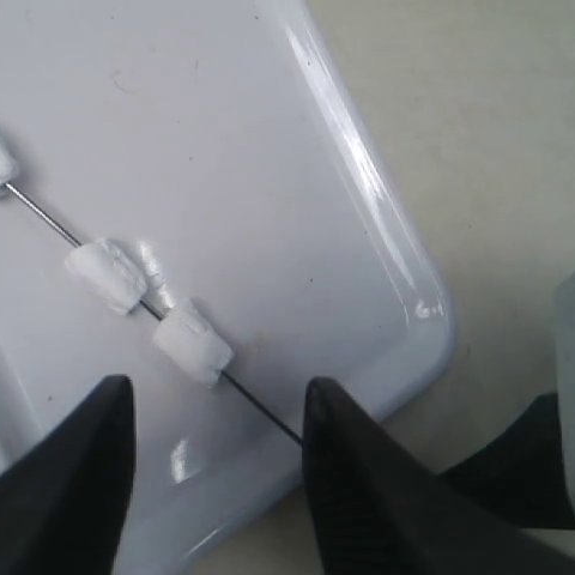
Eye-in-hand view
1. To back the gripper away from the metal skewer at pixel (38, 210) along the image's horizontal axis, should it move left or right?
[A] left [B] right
B
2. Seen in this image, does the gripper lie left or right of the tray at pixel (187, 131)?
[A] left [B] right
B
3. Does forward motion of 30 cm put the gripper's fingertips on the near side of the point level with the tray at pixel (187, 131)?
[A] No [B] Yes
A
